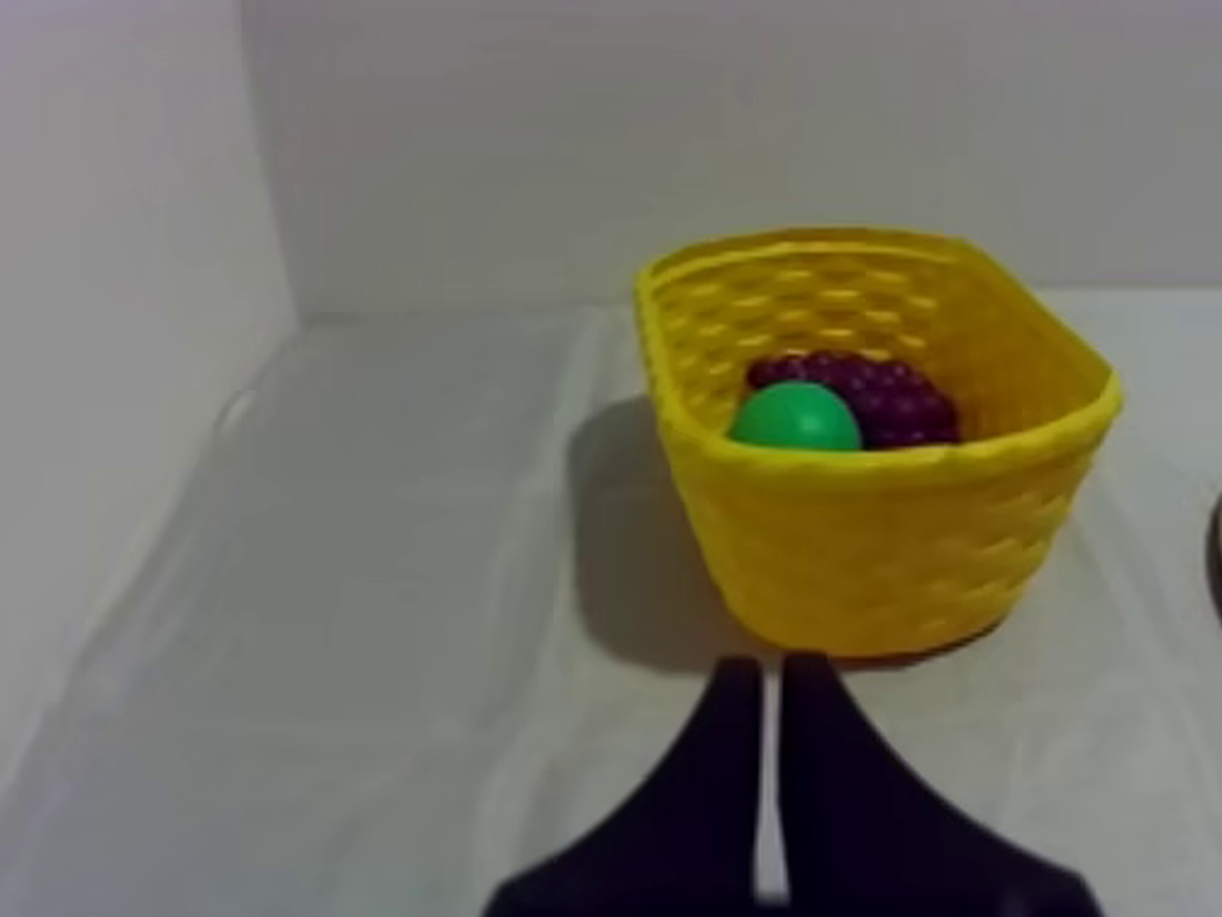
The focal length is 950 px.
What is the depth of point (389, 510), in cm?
51.7
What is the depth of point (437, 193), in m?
0.69
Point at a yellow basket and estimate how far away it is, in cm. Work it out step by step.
Position in the image: (869, 549)
Opposite edges: (669, 462), (1117, 412)
Apparent size = √((1117 − 669)² + (462 − 412)²) = 451 px
True size ≈ 17.7 cm
Distance from the camera = focal length × true size ÷ apparent size = 950 × 17.7 ÷ 451 = 37.3 cm
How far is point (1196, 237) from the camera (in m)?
0.70
